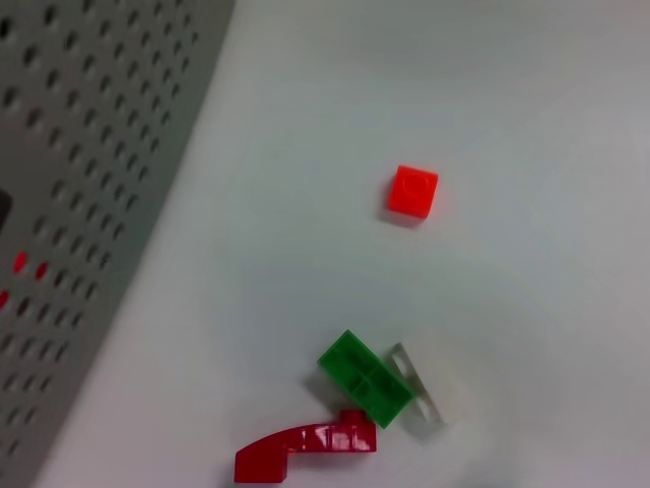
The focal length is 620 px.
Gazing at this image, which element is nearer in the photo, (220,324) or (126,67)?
(126,67)

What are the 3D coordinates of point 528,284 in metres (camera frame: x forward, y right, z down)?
(0.227, 0.077, 0.013)

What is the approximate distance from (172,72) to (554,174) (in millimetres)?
144

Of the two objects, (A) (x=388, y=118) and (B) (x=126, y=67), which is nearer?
(B) (x=126, y=67)

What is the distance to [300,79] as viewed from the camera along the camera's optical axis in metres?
0.250

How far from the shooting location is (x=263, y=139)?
0.805 ft

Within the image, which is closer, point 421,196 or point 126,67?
point 126,67

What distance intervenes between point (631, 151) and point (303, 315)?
0.453ft

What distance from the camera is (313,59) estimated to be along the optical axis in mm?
252

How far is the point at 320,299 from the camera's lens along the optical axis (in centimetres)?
23.0

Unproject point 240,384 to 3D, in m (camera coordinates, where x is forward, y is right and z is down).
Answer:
(0.225, -0.028, 0.050)

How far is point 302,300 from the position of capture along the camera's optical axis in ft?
0.756

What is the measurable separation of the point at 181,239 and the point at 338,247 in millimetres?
61

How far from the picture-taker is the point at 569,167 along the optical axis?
0.236m

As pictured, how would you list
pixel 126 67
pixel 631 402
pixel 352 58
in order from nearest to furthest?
pixel 126 67 → pixel 631 402 → pixel 352 58

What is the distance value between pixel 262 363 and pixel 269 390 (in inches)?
0.40

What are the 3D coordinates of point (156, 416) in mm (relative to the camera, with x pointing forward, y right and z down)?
(224, -58, 61)

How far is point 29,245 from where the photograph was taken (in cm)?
15.6

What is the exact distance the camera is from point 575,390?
21.8cm

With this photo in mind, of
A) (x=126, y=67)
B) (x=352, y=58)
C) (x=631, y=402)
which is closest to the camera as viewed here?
(x=126, y=67)

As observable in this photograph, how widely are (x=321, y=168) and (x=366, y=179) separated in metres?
0.018

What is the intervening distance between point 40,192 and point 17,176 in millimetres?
10

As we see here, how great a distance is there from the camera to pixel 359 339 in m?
0.226
